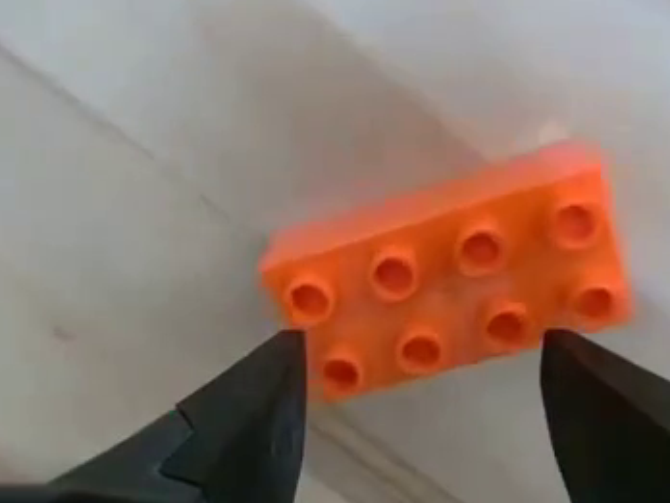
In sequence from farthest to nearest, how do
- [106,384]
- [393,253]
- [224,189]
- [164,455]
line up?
[106,384]
[224,189]
[393,253]
[164,455]

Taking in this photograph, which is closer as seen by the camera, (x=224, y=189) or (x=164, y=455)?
(x=164, y=455)

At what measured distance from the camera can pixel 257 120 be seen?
4.92 inches

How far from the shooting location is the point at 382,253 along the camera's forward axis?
0.361ft

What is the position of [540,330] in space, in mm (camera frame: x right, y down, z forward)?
(38, 15, 113)

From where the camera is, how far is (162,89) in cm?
12.5

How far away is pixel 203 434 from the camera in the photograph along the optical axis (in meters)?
0.07

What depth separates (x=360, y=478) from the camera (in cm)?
15.5

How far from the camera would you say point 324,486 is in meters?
0.16

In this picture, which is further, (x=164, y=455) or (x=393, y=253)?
(x=393, y=253)

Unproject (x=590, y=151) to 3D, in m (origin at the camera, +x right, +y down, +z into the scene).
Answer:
(0.047, -0.019, 0.114)

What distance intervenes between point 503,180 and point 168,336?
0.272ft

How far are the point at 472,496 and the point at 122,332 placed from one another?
3.70 inches

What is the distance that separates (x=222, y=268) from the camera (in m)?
0.14

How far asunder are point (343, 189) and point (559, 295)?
4.7 centimetres

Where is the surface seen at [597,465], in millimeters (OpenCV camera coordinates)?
(36, 29, 83)

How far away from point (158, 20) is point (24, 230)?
0.06m

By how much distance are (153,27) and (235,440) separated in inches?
3.36

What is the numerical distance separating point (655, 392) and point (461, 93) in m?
0.07

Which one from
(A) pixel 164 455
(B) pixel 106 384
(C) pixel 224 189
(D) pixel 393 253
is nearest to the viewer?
(A) pixel 164 455

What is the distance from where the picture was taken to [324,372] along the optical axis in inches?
4.66

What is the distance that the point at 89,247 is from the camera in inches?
5.47
